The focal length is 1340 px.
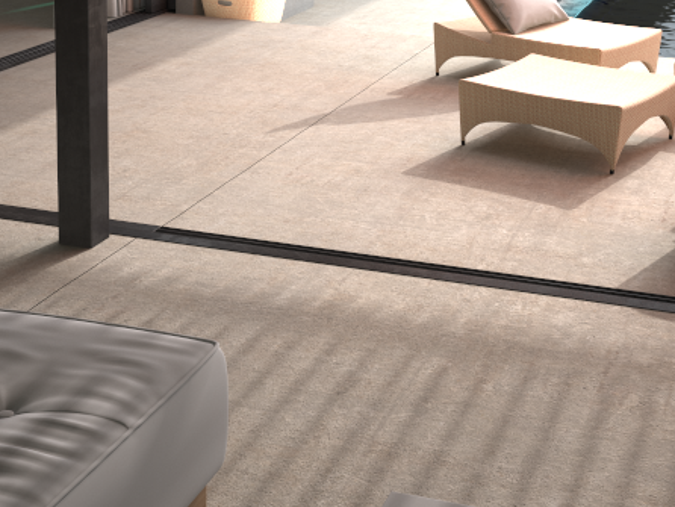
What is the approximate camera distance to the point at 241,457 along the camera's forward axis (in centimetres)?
331

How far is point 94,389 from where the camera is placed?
2.72 meters

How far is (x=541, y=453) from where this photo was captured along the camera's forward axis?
3.33m

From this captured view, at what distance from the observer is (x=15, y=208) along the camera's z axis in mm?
4962

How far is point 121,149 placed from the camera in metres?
5.76

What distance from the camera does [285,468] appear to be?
3.27 metres

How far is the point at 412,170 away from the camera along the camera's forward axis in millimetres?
5536

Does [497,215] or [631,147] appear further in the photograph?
[631,147]

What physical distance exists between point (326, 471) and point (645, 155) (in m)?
3.01

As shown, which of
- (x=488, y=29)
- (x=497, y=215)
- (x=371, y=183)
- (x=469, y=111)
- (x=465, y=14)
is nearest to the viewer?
(x=497, y=215)

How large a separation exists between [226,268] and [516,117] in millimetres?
1788

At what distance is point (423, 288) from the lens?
430 centimetres

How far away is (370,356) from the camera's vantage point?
3.83m

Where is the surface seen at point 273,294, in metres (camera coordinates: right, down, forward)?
(-0.20, 0.12, 4.24)

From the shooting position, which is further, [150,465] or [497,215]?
[497,215]

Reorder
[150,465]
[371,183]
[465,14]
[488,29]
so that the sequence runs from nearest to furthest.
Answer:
1. [150,465]
2. [371,183]
3. [488,29]
4. [465,14]

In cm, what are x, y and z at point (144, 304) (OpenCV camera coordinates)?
(-58, 15, 416)

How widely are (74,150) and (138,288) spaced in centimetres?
55

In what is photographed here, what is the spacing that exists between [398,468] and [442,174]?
7.78 ft

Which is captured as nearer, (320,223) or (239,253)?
(239,253)

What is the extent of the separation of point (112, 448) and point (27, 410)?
0.80ft

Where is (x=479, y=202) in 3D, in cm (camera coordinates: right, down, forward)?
(54, -19, 516)

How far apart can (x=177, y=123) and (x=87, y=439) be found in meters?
3.73
